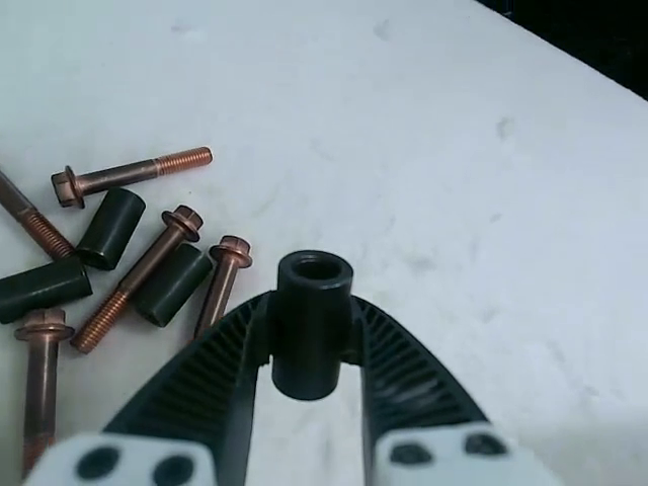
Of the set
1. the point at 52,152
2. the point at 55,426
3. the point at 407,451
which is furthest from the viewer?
the point at 52,152

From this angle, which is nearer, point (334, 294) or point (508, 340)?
point (334, 294)

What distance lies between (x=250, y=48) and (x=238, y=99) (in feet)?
0.151

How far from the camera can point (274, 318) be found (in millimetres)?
126

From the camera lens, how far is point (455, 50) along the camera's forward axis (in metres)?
0.345

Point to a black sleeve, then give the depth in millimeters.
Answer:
(315, 271), 135 millimeters

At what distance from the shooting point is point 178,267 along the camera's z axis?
0.645ft

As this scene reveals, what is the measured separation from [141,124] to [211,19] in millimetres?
99

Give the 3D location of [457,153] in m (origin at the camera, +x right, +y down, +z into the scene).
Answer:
(0.080, -0.058, 0.293)

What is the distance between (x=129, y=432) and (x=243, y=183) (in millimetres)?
177

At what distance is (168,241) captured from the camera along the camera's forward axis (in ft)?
0.665

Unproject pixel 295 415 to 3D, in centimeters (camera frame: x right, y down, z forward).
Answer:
(-1.6, 7.4, 19.5)

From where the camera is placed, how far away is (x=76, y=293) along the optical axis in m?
0.188

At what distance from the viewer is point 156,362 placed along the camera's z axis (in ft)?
0.633

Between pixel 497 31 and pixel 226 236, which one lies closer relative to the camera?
pixel 226 236

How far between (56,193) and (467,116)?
0.817ft

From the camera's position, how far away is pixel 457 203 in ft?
0.898

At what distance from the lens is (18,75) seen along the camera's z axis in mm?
245
